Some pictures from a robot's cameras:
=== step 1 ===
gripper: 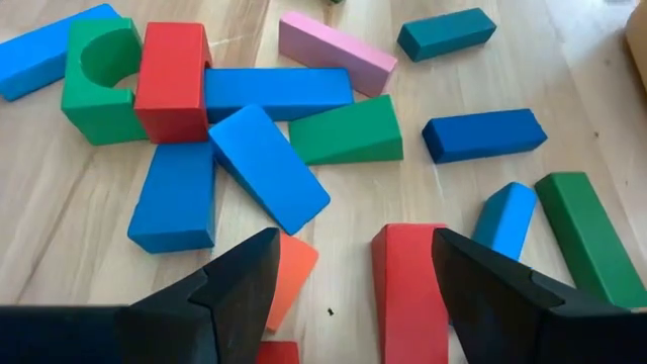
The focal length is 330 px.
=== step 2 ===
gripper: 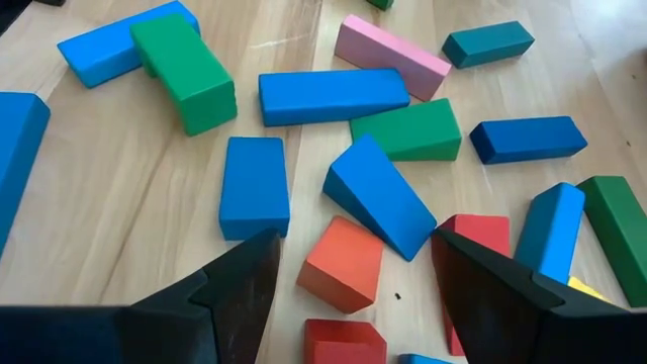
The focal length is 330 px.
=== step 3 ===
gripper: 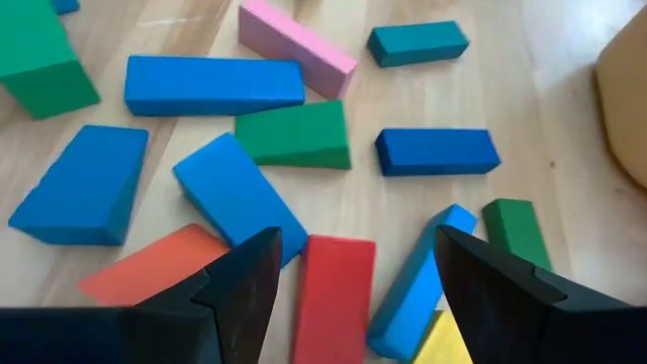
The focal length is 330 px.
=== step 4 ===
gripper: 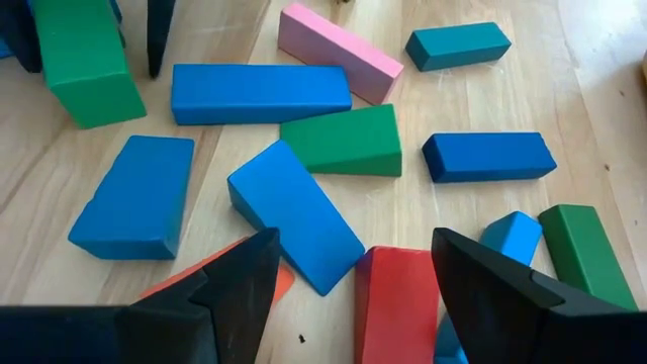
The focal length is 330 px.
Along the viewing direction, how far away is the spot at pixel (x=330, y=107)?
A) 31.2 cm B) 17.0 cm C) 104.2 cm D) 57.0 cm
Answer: B
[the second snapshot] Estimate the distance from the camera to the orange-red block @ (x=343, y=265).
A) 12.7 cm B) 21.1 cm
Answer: A
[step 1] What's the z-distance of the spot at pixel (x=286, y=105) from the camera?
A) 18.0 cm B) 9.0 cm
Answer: A
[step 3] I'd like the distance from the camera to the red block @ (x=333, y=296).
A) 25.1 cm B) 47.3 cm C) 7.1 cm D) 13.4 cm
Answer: D
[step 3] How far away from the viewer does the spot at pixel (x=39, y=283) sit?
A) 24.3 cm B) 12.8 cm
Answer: B
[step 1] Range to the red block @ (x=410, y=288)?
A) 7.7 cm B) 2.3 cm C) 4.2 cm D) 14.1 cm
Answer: D
